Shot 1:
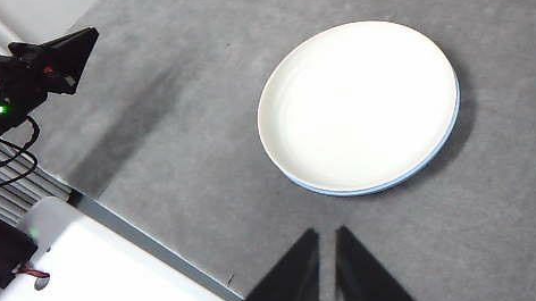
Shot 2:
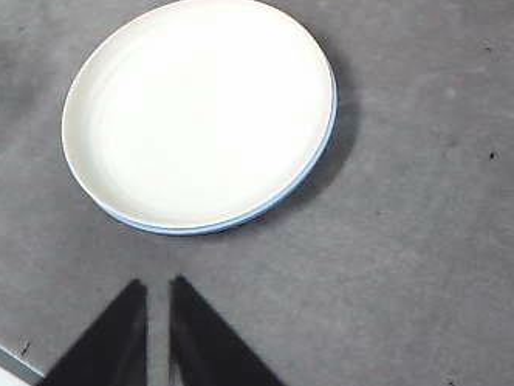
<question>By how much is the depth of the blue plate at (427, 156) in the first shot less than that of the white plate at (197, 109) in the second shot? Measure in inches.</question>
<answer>3.2 inches.</answer>
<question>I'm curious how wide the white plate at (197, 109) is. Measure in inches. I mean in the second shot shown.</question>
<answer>7.8 inches.</answer>
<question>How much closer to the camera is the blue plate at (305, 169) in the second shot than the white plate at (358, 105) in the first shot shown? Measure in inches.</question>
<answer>3.1 inches.</answer>
